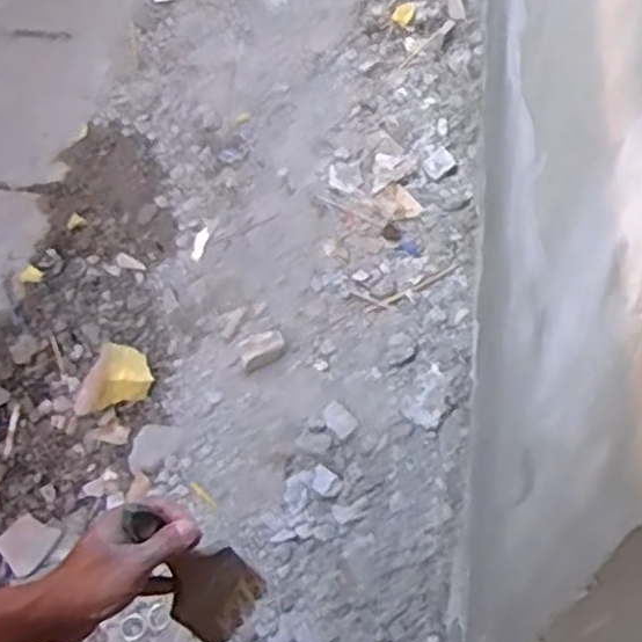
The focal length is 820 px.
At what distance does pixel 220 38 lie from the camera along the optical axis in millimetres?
2449

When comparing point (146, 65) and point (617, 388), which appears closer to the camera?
point (617, 388)

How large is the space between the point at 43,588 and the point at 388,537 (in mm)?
1063

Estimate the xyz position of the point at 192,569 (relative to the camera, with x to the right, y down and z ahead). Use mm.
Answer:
(-103, 199, 666)

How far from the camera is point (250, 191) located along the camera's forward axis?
2.095 m

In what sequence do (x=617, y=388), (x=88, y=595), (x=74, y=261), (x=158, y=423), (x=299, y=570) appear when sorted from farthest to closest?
(x=74, y=261)
(x=158, y=423)
(x=299, y=570)
(x=617, y=388)
(x=88, y=595)

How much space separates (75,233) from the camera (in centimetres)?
199.8

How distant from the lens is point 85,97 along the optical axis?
2.275 meters

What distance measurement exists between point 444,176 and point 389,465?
0.813m

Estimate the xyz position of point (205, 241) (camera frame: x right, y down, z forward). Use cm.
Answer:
(-28.2, -19.4, 198.9)

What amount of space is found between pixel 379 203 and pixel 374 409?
60.0cm

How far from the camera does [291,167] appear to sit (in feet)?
7.029

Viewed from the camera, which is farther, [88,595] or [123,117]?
[123,117]

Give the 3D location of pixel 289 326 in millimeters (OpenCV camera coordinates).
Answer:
(-72, 11, 1836)

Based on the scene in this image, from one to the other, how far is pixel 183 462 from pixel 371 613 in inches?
18.25

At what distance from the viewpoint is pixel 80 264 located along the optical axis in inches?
76.46

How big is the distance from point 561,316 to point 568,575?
10.84 inches

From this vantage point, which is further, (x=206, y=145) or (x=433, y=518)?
(x=206, y=145)

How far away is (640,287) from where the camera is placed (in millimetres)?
612

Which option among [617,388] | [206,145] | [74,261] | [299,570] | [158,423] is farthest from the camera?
[206,145]

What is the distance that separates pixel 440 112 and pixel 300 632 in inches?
56.77

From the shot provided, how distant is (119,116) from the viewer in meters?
2.258

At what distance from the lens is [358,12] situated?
2.527 metres
